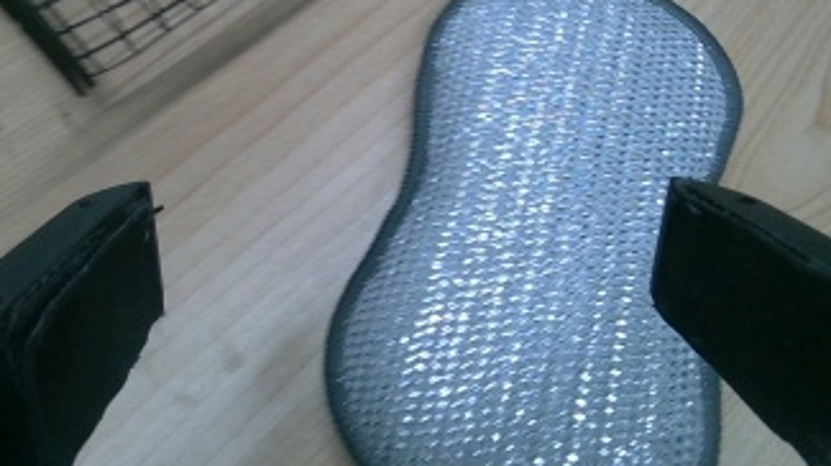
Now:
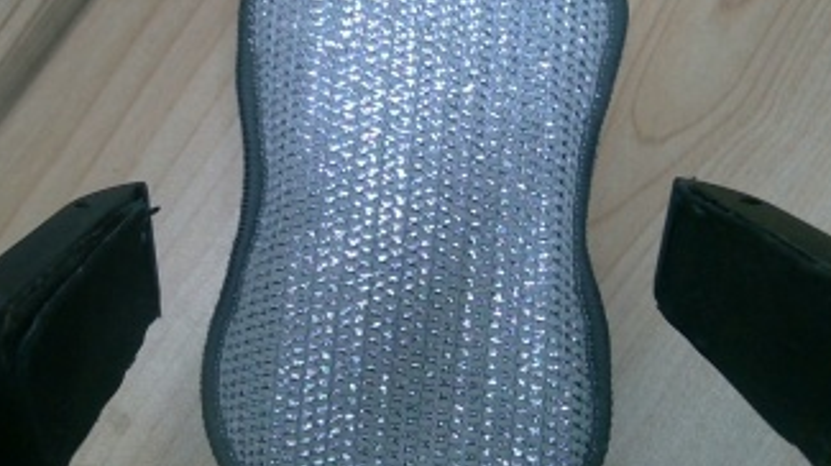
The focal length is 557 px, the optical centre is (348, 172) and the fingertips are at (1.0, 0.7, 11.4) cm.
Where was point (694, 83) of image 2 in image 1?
[793, 177]
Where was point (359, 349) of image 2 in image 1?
[495, 317]
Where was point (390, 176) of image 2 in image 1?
[540, 178]
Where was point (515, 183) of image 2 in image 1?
[649, 208]
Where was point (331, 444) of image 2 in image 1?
[455, 400]
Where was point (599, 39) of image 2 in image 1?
[720, 118]
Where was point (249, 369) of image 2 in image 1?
[384, 320]
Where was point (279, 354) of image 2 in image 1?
[419, 309]
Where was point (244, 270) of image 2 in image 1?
[394, 235]
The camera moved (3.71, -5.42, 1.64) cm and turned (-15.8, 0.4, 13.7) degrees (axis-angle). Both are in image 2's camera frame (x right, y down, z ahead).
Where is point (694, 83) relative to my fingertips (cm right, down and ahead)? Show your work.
In image 1: (793, 177)
Lens distortion: small
Corrected for the turn = (793, 177) rotated by (15.8, -0.4, -13.7) degrees = (784, -92)
Disparity in y = -92 − 83 = -175 px
Pixels from centre = -92 − 172 = -264 px
Depth = (focal length × move down − pixels from centre × move ahead) ÷ disparity = (557 × (-5.42) − (-264) × 1.64) ÷ (-175) = (-3018.94 − (-432.96)) ÷ (-175) = -2585.98 ÷ (-175) = 14.8 cm
Right of the camera = (x − centre x) × depth ÷ focal length = (694 − 348) × 14.8 ÷ 557 = 9.2 cm
Down from the camera = (y − centre y) × depth ÷ focal length = (83 − 172) × 14.8 ÷ 557 = -2.4 cm
Offset = (right, down, depth) − fingertips = (9.2, -2.4, 14.8) − (1.0, 0.7, 11.4) = (8.2, -3.1, 3.4) cm
Is that point where the fingertips would close? no
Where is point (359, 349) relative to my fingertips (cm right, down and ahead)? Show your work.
In image 1: (495, 317)
Lens distortion: small
Corrected for the turn = (495, 317) rotated by (15.8, -0.4, -13.7) degrees = (499, 124)
Disparity in y = 124 − 349 = -225 px
Pixels from centre = 124 − 172 = -48 px
Depth = (focal length × move down − pixels from centre × move ahead) ÷ disparity = (557 × (-5.42) − (-48) × 1.64) ÷ (-225) = (-3018.94 − (-78.72)) ÷ (-225) = -2940.22 ÷ (-225) = 13.1 cm
Right of the camera = (x − centre x) × depth ÷ focal length = (359 − 348) × 13.1 ÷ 557 = 0.3 cm
Down from the camera = (y − centre y) × depth ÷ focal length = (349 − 172) × 13.1 ÷ 557 = 4.2 cm
Offset = (right, down, depth) − fingertips = (0.3, 4.2, 13.1) − (1.0, 0.7, 11.4) = (-0.7, 3.5, 1.7) cm
Is that point where the fingertips would close? no
